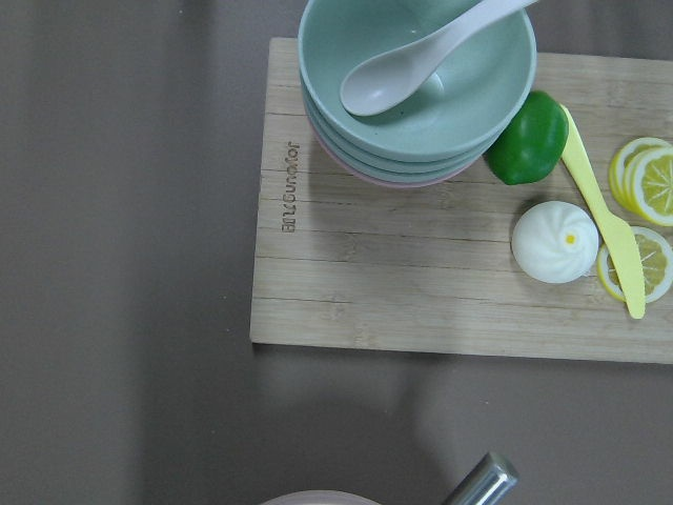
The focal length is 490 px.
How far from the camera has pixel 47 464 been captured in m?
0.366

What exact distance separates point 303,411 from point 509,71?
0.903 ft

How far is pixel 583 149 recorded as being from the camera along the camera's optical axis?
0.372m

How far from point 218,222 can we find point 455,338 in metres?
0.203

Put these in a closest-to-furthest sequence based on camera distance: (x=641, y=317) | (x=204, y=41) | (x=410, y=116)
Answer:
(x=410, y=116) → (x=641, y=317) → (x=204, y=41)

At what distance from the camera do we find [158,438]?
368 mm

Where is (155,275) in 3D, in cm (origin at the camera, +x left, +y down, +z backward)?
(14.2, 1.9, -37.9)

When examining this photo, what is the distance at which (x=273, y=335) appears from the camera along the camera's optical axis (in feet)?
1.181

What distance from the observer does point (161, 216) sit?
38.3 centimetres

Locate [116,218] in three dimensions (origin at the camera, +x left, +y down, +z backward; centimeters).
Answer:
(17.4, -2.6, -38.3)

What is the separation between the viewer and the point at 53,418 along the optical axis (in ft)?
1.210

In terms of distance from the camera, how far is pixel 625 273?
363 millimetres

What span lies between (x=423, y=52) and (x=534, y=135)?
0.096 meters

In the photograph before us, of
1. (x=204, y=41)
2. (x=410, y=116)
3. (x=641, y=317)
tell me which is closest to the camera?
(x=410, y=116)

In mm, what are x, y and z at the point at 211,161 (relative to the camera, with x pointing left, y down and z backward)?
(100, -71, -387)

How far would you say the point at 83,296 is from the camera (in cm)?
37.7

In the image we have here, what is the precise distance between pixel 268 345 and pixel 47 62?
291mm

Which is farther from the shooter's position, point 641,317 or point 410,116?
point 641,317

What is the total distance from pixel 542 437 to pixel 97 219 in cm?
38.3

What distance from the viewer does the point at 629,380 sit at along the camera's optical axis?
0.373 m

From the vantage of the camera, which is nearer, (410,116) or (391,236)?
(410,116)

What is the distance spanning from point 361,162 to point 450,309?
0.140 m
